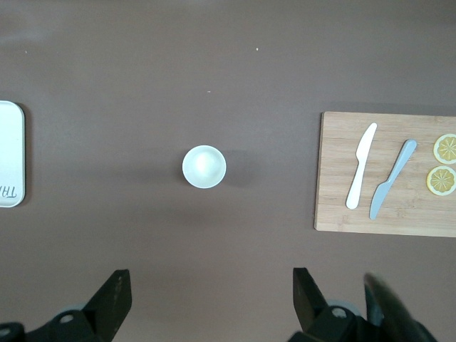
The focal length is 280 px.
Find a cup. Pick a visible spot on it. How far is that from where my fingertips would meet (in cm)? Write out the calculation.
Where the fingertips would meet: at (211, 272), depth ≈ 16.4 cm
Cup: at (204, 166), depth ≈ 53.6 cm
Ahead = object depth - fingertip depth = 53.6 - 16.4 = 37.2 cm
Right of the fingertips ≈ -3.7 cm
Down from the fingertips ≈ -7.1 cm
Total distance = √(ahead² + right² + down²) = √(37.2² + (-3.7)² + (-7.1)²) = 38.1 cm
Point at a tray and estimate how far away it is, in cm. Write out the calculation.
Pixel: (11, 152)
Opposite edges: (12, 102), (12, 206)
Apparent size = 206 - 102 = 104 px
Physical size ≈ 21.8 cm
Depth = focal length × physical size / apparent size = 280 × 21.8 / 104 = 58.7 cm
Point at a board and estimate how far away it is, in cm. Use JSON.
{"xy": [388, 174], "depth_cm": 54.3}
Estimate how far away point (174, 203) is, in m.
0.574
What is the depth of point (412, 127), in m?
0.536
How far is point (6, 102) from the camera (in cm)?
56.1
